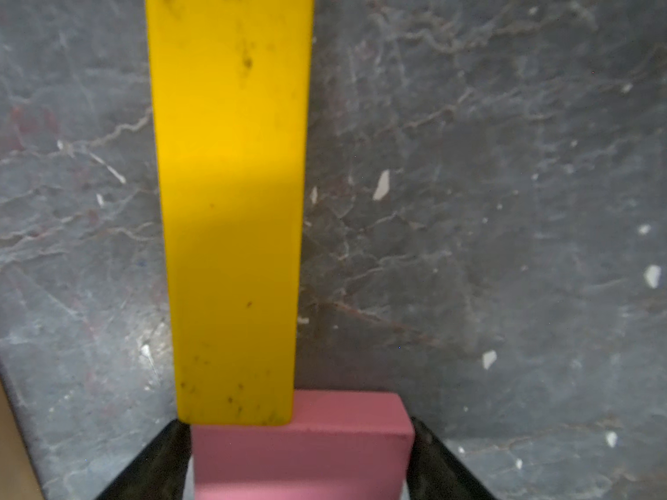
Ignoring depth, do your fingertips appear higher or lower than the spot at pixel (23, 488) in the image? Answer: higher
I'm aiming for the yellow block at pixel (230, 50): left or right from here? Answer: left
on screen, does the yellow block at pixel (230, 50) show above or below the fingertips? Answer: above
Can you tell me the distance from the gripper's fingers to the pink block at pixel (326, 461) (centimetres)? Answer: 1.4
